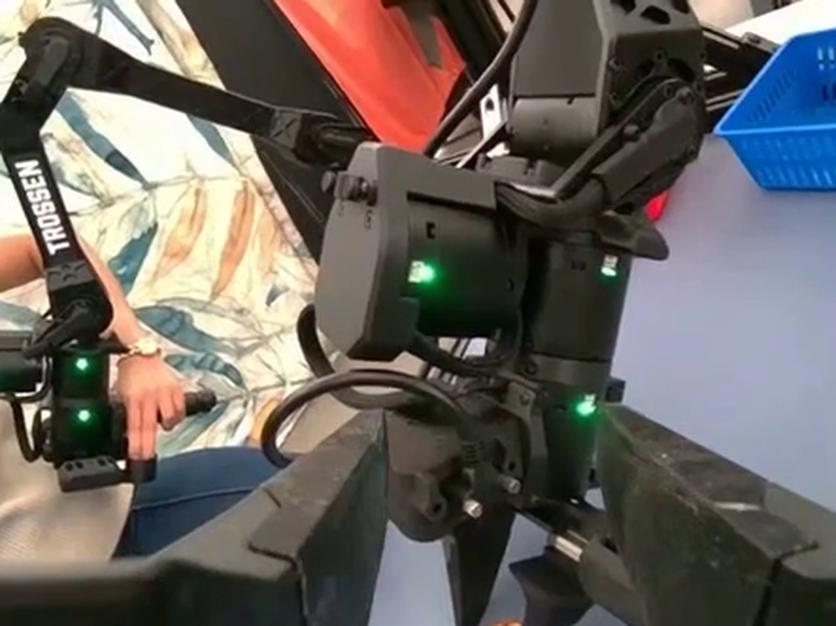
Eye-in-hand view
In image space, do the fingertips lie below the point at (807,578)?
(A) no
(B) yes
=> A
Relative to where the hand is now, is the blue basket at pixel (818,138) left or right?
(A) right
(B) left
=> A
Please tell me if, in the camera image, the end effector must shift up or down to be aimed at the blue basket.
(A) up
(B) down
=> A
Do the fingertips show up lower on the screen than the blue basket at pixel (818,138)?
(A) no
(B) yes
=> B
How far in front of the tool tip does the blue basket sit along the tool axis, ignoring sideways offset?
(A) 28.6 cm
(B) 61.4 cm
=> A
